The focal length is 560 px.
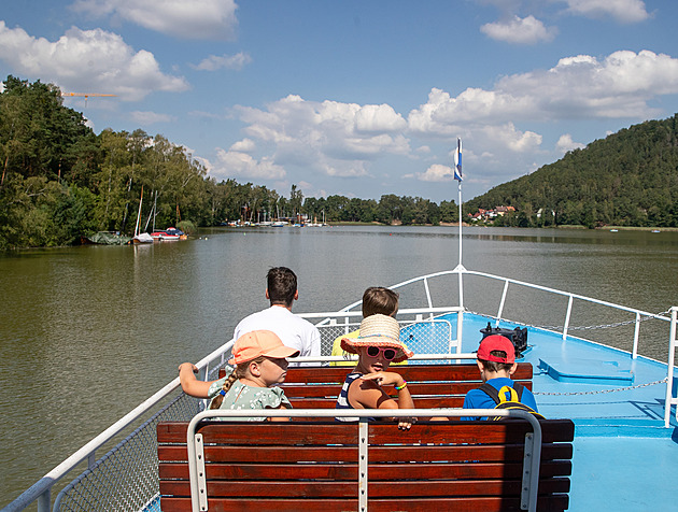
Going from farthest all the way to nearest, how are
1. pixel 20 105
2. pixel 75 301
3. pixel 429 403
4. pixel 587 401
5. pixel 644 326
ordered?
pixel 20 105 > pixel 75 301 > pixel 644 326 > pixel 587 401 > pixel 429 403

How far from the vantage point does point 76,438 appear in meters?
8.65

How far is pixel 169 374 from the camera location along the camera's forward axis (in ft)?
39.4

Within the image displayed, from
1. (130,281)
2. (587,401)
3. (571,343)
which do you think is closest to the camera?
(587,401)

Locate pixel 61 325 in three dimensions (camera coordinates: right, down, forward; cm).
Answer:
(-833, 209, 1697)

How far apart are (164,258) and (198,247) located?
561 inches

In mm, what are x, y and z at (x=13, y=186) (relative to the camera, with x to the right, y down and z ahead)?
(-23543, -5020, 40844)

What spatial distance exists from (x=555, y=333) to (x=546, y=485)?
900 cm

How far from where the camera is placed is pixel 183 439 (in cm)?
281

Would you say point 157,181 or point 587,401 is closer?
point 587,401

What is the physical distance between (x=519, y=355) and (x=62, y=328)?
43.5ft

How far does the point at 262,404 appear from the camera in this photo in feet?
9.86

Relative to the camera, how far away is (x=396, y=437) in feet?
8.91

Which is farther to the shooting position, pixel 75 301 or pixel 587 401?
pixel 75 301

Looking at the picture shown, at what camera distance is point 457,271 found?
33.5 feet

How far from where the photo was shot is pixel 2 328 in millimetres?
16203

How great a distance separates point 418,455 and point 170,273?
3141cm

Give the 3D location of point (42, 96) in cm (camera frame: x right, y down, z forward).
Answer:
(-3412, -1839, 6500)

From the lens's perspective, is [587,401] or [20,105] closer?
[587,401]

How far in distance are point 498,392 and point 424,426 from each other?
616 millimetres

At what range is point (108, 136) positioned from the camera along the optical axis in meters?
66.8

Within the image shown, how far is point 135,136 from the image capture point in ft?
221

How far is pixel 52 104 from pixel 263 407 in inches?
2886
